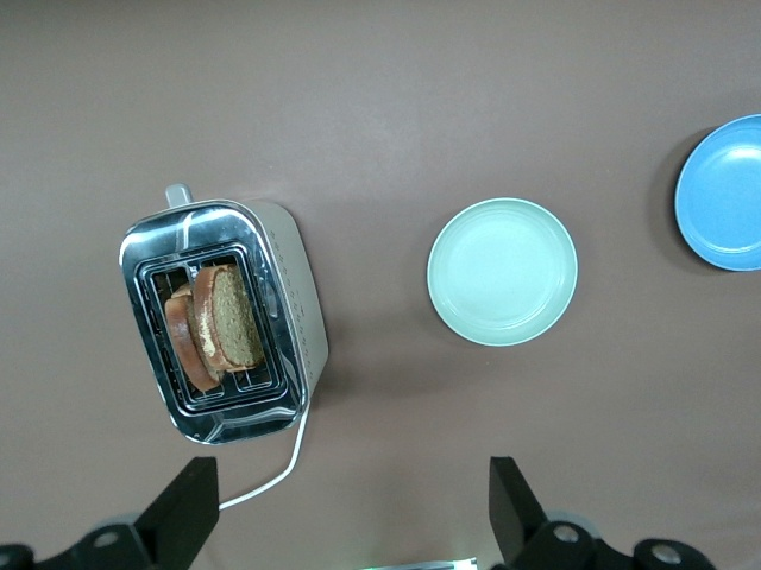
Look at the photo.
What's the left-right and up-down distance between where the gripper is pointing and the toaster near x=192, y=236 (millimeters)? 175 millimetres to the left / 89 millimetres up
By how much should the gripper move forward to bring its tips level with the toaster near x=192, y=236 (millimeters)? 287 millimetres
